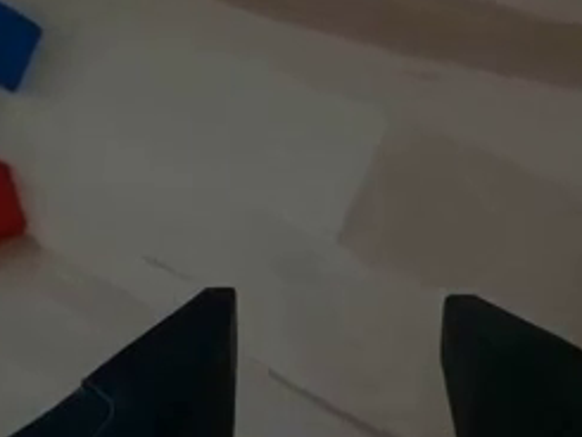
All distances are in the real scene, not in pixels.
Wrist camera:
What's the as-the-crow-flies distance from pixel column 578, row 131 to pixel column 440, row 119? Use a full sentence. The real-world distance between pixel column 578, row 131 and pixel column 440, row 119 is approximately 0.042 metres.
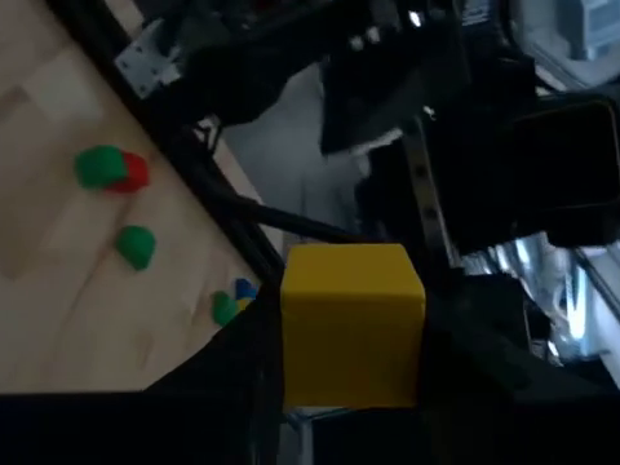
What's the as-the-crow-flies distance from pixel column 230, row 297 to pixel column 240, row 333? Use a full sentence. The real-world distance between pixel column 230, row 297 and pixel column 240, row 333 is approximately 0.503 metres.
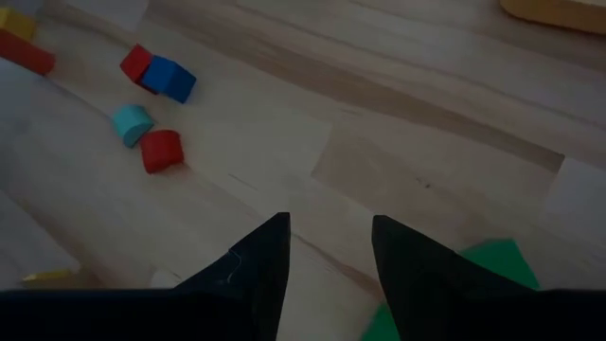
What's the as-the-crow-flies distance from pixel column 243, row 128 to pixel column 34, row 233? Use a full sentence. The real-world distance between pixel column 243, row 128 and pixel column 34, row 233 is approximately 0.265 metres.
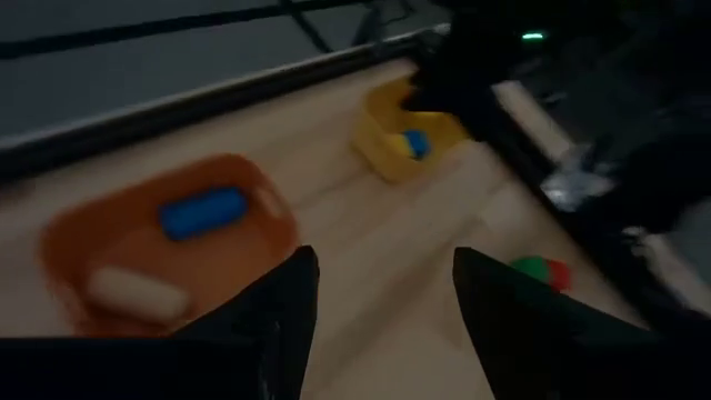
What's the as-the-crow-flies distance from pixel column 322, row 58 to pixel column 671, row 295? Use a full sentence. The real-world distance between pixel column 322, row 58 and pixel column 671, row 295 is approximately 0.566 metres.
